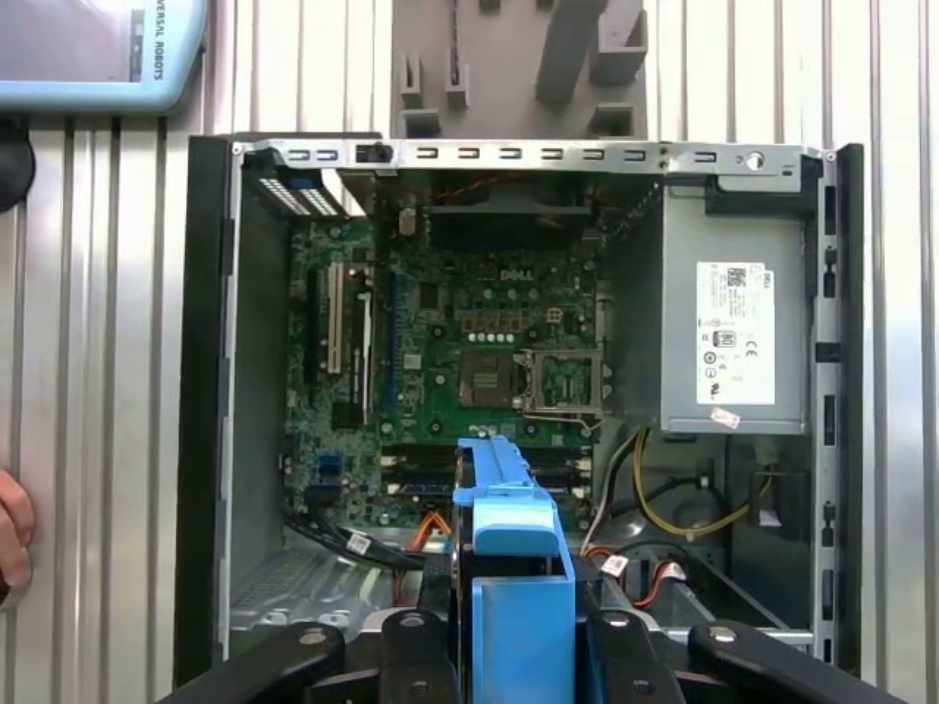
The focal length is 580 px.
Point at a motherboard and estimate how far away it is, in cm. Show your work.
Location: (426, 348)
Edge pixels: (290, 371), (605, 383)
Apparent span = √((605 - 290)² + (383 - 371)²) = 315 px
Physical span ≈ 24.5 cm
Depth = focal length × physical span / apparent span = 580 × 24.5 / 315 = 45.1 cm
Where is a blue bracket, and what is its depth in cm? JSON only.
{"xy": [523, 615], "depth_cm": 11.9}
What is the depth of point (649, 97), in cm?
48.4
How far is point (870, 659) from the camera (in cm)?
46.9
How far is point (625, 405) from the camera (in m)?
0.392
